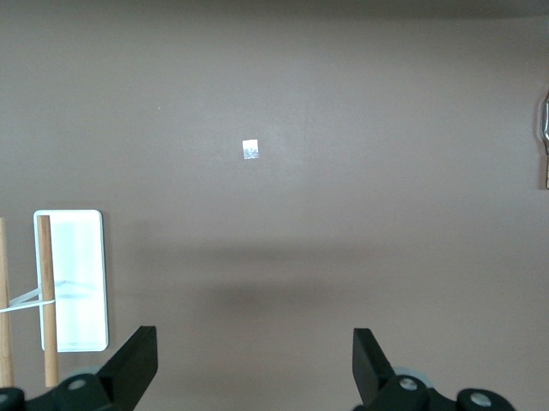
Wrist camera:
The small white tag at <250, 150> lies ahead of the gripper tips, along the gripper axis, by 15.8 in.
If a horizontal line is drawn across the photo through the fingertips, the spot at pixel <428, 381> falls below it.
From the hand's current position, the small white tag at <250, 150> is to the left.
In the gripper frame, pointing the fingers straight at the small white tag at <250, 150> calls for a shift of 1.3 in left and 4.9 in up.
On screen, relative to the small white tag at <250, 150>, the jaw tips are lower.
